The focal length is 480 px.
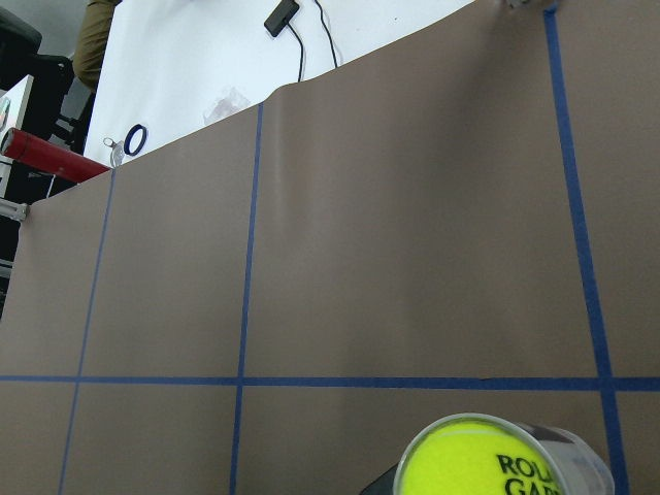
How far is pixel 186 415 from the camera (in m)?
0.636

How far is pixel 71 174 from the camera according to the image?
1094 mm

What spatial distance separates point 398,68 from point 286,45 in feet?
1.287

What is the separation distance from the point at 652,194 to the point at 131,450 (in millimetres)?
710

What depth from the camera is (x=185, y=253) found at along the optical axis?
0.728 m

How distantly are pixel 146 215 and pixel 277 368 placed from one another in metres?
0.417

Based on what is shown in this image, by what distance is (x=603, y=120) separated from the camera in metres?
0.412

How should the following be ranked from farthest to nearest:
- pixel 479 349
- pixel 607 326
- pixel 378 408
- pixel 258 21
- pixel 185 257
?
1. pixel 258 21
2. pixel 185 257
3. pixel 378 408
4. pixel 479 349
5. pixel 607 326

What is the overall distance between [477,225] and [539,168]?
75mm

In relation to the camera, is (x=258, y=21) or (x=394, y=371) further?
(x=258, y=21)

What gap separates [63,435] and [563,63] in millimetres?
909

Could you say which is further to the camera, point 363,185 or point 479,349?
point 363,185

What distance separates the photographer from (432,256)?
0.478m

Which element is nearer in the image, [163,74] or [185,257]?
[185,257]

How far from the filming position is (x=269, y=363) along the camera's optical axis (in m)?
0.571

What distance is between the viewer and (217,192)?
2.360ft

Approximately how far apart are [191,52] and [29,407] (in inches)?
32.16

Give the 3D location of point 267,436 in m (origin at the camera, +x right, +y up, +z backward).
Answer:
(-0.072, -0.219, -0.545)

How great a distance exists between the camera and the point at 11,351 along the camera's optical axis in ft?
3.319

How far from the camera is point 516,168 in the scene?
1.472 feet

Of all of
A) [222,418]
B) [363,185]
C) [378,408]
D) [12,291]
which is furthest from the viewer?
[12,291]

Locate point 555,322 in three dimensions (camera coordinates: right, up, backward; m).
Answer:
(0.187, -0.064, -0.395)

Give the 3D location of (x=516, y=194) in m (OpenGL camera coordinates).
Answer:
(0.173, 0.048, -0.442)
